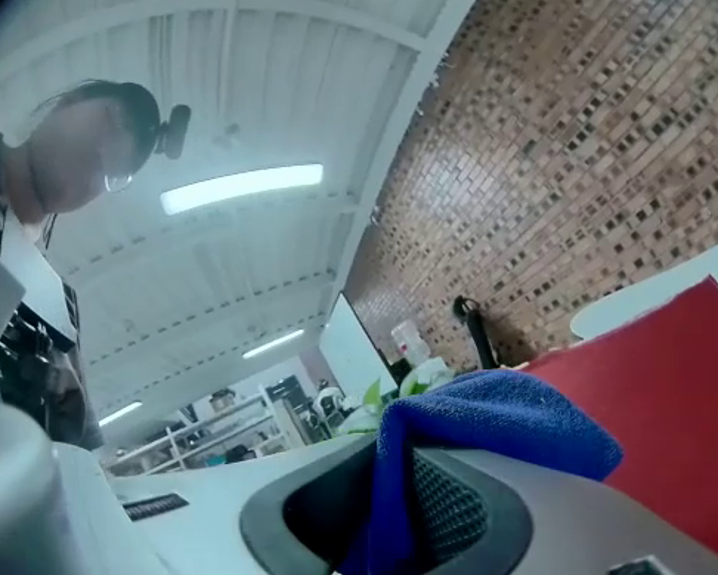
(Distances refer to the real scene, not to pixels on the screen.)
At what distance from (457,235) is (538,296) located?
2.526ft

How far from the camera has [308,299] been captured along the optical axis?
177.88 inches

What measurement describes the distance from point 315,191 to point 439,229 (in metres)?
1.521

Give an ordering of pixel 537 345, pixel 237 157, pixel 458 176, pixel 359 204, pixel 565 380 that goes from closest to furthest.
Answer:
pixel 565 380
pixel 537 345
pixel 458 176
pixel 237 157
pixel 359 204

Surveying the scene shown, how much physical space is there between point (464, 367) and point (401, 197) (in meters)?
1.766

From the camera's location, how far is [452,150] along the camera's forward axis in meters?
1.483

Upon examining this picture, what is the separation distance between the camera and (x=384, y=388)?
172.8cm

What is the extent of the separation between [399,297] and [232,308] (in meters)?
2.618

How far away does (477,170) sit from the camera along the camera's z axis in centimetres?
136.7

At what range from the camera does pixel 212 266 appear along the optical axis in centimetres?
261.4

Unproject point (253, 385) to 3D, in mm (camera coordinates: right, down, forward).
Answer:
(-2842, 2461, 5344)

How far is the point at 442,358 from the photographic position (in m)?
2.158

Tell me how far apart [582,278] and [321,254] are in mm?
3289

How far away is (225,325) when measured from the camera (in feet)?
12.075

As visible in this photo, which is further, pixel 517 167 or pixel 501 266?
pixel 501 266

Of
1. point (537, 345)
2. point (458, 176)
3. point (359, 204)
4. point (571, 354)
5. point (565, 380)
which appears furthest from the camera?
point (359, 204)

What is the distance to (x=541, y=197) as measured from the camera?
105.0 cm

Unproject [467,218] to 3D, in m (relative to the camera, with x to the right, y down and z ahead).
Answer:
(0.795, -0.543, 1.544)

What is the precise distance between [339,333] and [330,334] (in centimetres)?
25.2

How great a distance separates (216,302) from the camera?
3.128 m

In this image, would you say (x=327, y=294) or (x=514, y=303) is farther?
(x=327, y=294)

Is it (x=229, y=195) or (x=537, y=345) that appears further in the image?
(x=229, y=195)

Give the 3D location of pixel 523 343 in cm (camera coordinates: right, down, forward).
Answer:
(121.4, 38.8, 134.4)
